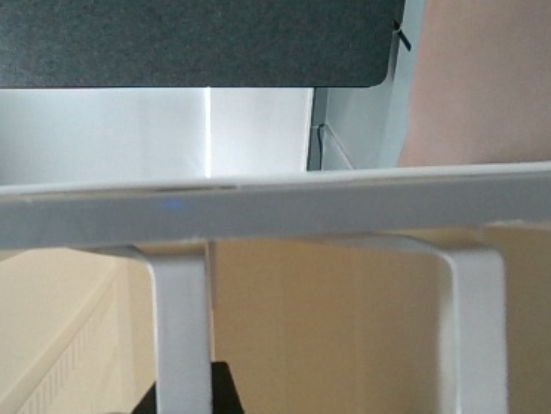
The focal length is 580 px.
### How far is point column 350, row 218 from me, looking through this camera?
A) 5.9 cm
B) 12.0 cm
B)

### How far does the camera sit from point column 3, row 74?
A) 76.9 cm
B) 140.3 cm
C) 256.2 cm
C)

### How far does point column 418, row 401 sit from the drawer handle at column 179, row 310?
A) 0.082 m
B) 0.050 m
A)

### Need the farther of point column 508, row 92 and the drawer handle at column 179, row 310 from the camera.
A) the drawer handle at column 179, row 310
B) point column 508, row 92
B)

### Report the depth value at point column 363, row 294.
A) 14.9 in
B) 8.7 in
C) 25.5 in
B)

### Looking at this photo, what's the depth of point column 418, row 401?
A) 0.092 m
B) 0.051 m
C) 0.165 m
C)

